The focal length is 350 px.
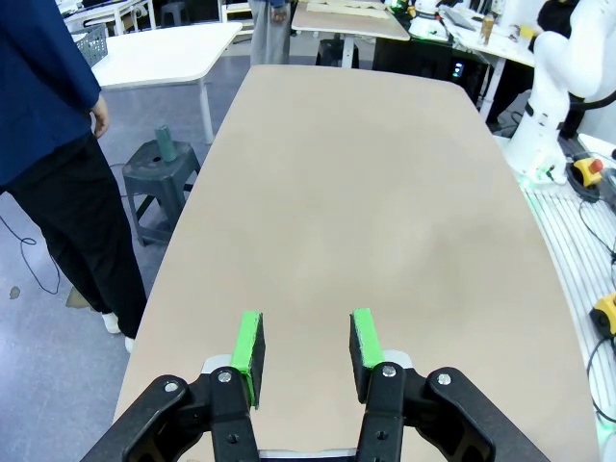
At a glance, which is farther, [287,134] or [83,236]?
[83,236]

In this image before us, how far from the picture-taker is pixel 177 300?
1.369 feet

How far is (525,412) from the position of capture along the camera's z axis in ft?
1.06

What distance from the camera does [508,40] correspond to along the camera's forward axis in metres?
1.79

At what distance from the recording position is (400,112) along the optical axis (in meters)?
0.74

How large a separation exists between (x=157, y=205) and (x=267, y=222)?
143.6cm

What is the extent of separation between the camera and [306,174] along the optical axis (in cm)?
57.9

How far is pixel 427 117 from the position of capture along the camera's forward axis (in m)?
0.73

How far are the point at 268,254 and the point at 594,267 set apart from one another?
0.78m

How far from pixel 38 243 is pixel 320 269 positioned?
6.198 ft

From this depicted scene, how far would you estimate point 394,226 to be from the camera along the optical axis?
0.51m

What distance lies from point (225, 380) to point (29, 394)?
1620 mm

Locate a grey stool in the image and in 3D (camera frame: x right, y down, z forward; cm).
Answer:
(166,177), at (-54.3, -23.3, 126.8)

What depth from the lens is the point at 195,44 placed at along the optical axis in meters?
1.05

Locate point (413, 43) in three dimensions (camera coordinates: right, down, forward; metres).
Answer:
(0.588, -1.066, 1.659)

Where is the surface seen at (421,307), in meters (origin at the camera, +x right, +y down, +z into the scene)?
(0.145, 0.088, 0.422)

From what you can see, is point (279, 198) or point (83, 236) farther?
point (83, 236)

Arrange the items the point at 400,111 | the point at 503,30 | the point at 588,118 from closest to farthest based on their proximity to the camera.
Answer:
the point at 400,111, the point at 503,30, the point at 588,118
